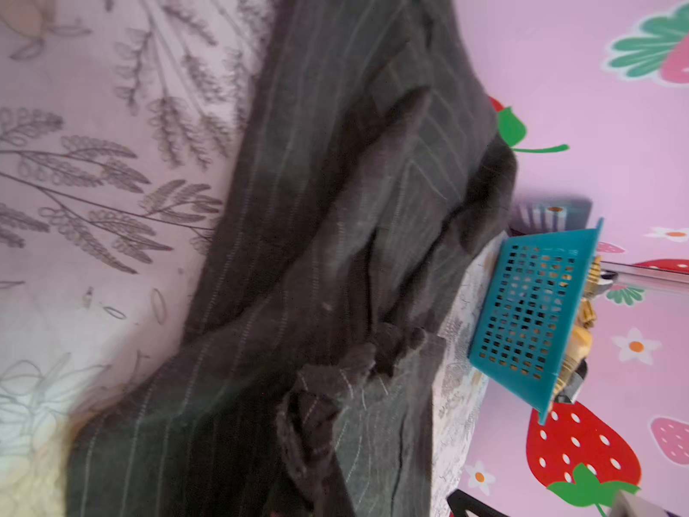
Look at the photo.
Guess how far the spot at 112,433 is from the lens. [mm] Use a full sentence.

From where the picture was taken, the spot at 112,433 is about 84mm away.

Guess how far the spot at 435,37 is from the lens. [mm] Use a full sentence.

From where the picture was taken, the spot at 435,37 is about 142mm away.

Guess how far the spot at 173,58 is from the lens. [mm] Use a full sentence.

From where the picture was taken, the spot at 173,58 is about 87mm away.

